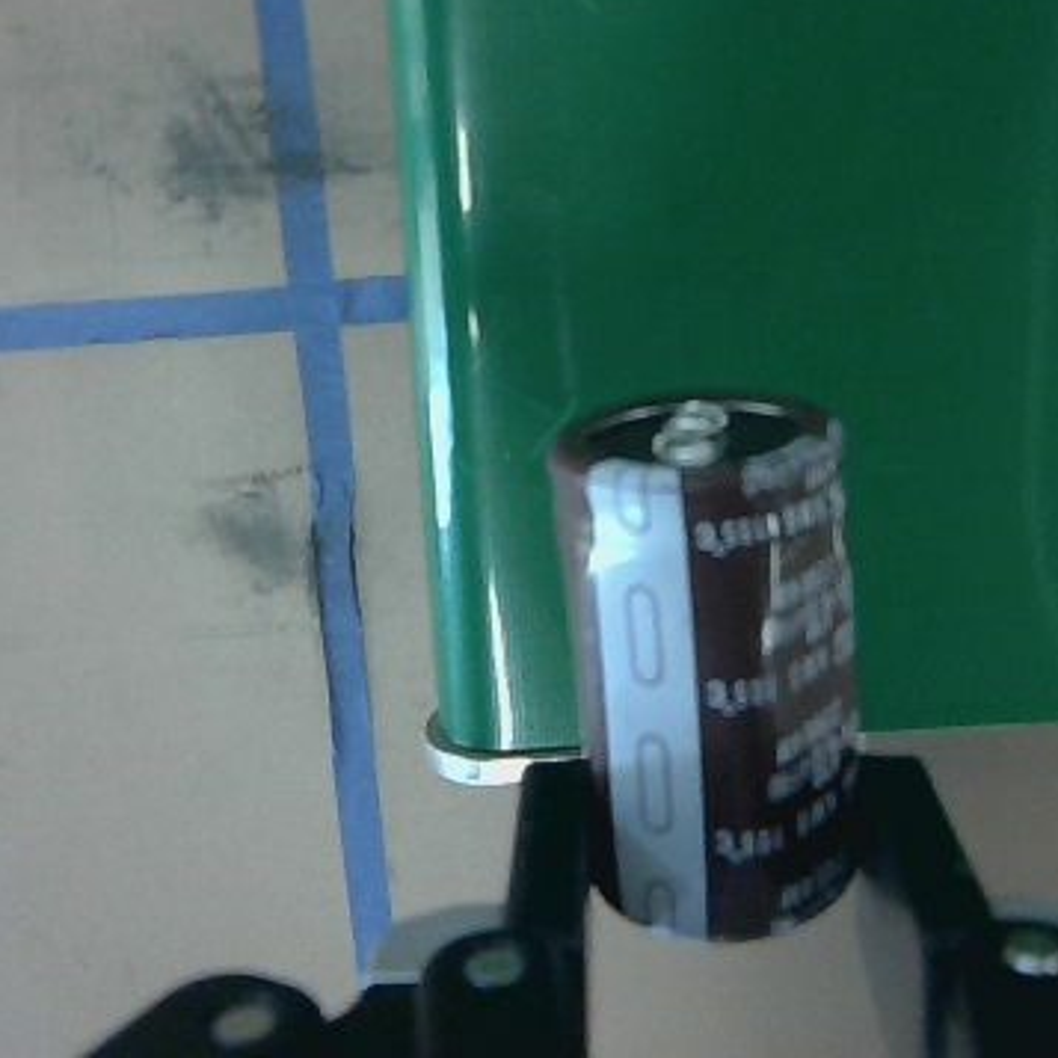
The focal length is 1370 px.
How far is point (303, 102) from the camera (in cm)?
29.4
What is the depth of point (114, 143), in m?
0.294
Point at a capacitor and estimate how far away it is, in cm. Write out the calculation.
Pixel: (700, 502)
Edge pixels: (692, 398), (731, 936)
Size in the image = √((731 - 692)² + (936 - 398)²) = 539 px
Real size ≈ 5.6 cm
Distance from the camera = focal length × real size / size in the image = 1370 × 5.6 / 539 = 14.2 cm
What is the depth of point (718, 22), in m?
0.227
